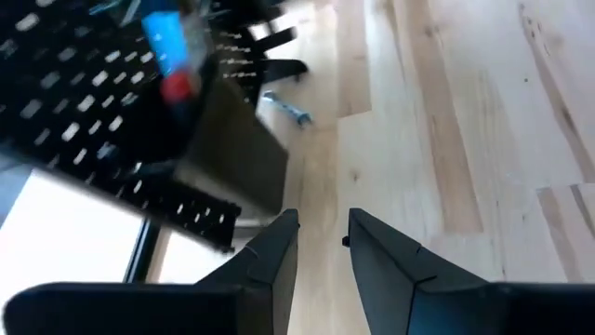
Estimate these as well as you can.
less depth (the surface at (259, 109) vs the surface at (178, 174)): The surface at (178, 174).
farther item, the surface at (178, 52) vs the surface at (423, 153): The surface at (423, 153).
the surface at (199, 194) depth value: 307 millimeters.
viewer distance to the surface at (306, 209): 346 millimeters.
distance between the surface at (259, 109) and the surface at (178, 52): 294 millimeters.
